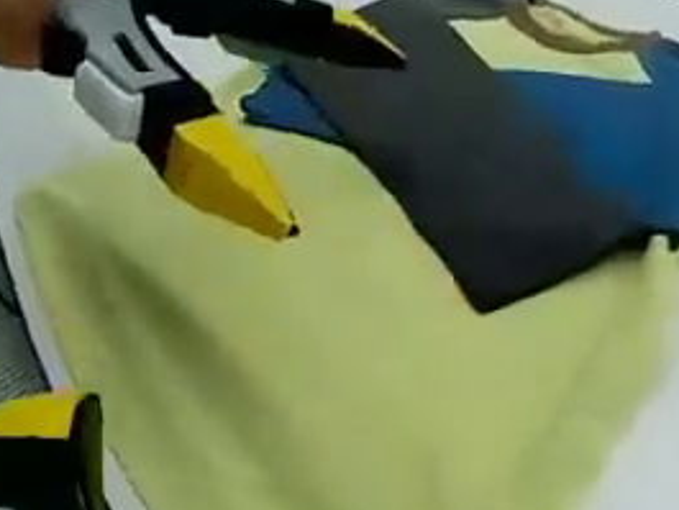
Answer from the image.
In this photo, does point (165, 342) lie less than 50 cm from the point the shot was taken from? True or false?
true

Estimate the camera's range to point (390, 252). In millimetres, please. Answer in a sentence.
Along the camera's viewing axis, point (390, 252) is 259 mm out.

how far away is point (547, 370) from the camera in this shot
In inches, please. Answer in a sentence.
Point (547, 370) lies at roughly 8.0 in from the camera.

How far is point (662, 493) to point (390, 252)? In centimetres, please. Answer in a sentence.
The 3D distance between point (662, 493) and point (390, 252) comes to 16.3 cm.

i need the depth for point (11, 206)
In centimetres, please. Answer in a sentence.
Measured from the camera, point (11, 206) is 35.0 cm away.

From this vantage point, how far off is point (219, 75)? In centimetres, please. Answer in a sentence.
The distance between the lens and point (219, 75) is 41.5 cm.

